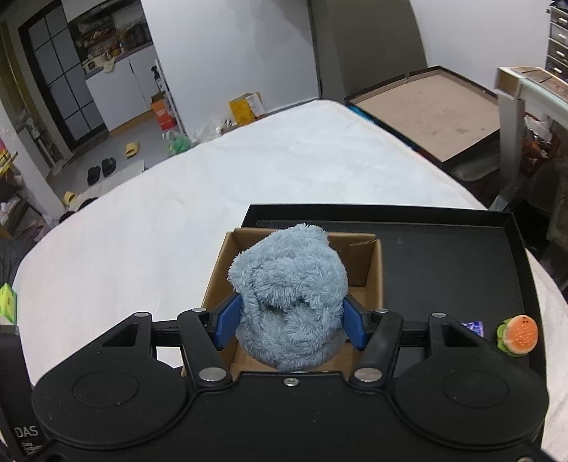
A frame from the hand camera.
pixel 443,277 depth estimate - 29.3cm
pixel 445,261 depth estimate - 30.5cm
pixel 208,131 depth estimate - 133.9cm
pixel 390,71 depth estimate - 68.8cm
